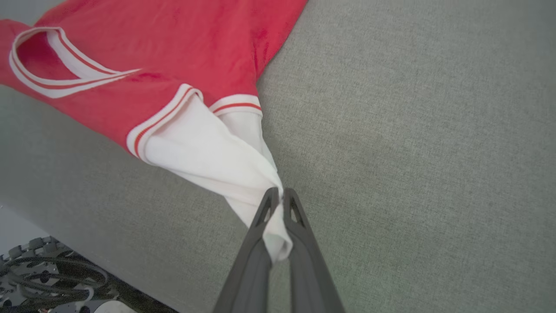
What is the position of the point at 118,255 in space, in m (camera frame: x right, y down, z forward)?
(-0.149, 0.094, 0.196)

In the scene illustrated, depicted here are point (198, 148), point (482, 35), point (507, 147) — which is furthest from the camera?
point (482, 35)

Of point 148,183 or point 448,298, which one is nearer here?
point 448,298

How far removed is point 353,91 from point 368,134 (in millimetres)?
46

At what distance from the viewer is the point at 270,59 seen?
0.221 m

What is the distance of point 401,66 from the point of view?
0.214m

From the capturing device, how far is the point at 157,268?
192mm

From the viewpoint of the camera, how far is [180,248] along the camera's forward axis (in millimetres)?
194

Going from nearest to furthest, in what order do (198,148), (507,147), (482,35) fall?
(198,148) → (507,147) → (482,35)

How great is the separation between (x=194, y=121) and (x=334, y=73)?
5.67 inches

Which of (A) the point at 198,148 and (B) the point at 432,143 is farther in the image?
(B) the point at 432,143

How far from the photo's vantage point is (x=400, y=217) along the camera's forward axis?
178 millimetres

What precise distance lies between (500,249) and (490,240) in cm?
1.1

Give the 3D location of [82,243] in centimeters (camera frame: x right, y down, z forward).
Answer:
(-19.0, 8.7, 20.1)

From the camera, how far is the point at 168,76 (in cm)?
21.2

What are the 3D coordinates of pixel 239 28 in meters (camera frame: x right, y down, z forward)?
(-0.038, -0.132, 0.221)

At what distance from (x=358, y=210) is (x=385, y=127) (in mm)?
81

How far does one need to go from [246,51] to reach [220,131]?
102 millimetres

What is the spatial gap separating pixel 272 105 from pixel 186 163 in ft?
0.336

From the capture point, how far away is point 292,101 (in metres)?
0.209

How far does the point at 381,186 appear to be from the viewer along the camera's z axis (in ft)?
0.608

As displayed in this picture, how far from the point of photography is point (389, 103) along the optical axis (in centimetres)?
20.3

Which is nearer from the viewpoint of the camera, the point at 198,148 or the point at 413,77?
the point at 198,148
